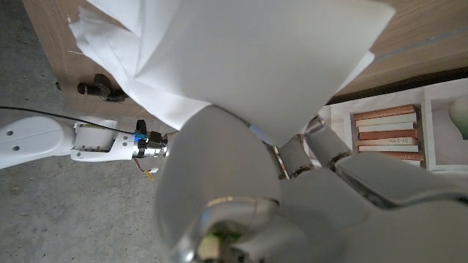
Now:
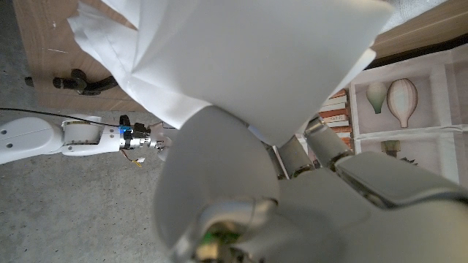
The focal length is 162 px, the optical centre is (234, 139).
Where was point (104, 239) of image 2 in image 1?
[119, 250]
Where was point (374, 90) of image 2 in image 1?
[462, 107]
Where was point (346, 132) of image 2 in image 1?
[415, 160]
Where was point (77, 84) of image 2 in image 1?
[99, 90]
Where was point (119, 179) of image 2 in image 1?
[139, 187]
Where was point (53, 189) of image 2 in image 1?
[75, 194]
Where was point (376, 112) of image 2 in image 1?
[465, 137]
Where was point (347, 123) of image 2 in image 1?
[416, 149]
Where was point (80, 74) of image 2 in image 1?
[102, 79]
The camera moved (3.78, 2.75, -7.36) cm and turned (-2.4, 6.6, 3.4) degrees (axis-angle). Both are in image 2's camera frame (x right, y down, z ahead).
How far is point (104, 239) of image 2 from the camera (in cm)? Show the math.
Match in image 1: (119, 250)
Lens distortion: small, but non-square pixels can throw off triangulation
Depth by eye ≈ 74.5 cm
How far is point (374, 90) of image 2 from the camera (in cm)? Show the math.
Match in image 1: (462, 107)
Lens distortion: small
Corrected for the turn = (462, 107) rotated by (2.4, -6.6, -3.4) degrees = (414, 93)
Parallax in x = 414 - 374 = 40 px
Pixels from centre = 414 - 234 = 180 px
Depth = (focal length * move right - pixels from centre * move ahead) / parallax = (162 * 3.78 - 180 * (-7.36)) / 40 = (612.36 - (-1324.8)) / 40 = 1937.16 / 40 = 48.4 cm
